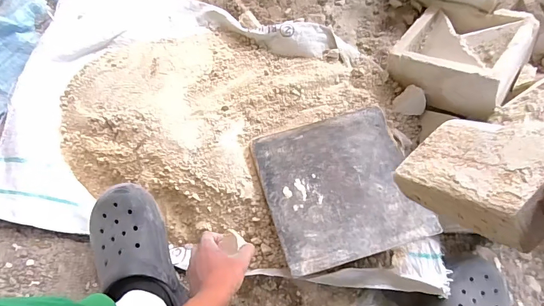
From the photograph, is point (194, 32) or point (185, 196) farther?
point (194, 32)

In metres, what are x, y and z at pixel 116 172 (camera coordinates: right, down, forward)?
(-0.273, 0.034, 0.662)

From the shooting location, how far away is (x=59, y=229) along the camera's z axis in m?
0.649

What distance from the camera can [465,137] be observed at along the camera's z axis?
38.7 cm

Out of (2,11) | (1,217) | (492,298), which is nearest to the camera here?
(492,298)

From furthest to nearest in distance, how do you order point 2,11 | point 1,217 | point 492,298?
point 2,11 > point 1,217 > point 492,298

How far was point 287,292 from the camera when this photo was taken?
641 mm

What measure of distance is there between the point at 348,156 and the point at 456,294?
10.38 inches

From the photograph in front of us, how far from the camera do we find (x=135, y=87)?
2.353ft

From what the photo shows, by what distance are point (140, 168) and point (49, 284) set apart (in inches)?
9.51

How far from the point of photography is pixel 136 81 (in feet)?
2.373

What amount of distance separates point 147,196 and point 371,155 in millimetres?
377

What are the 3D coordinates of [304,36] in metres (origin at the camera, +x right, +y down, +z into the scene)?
(0.065, -0.235, 0.758)

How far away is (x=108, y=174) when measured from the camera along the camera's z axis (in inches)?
26.30

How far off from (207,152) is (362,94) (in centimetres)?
31.3

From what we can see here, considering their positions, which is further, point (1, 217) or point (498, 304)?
point (1, 217)

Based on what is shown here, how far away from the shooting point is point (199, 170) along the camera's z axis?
637 mm

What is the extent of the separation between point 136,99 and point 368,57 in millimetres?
462

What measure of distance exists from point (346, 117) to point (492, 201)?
378 mm

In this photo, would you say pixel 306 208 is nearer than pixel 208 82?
Yes

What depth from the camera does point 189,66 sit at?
746 mm

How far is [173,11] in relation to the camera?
0.810 meters

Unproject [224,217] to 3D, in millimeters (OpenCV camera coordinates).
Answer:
(-80, 109, 635)
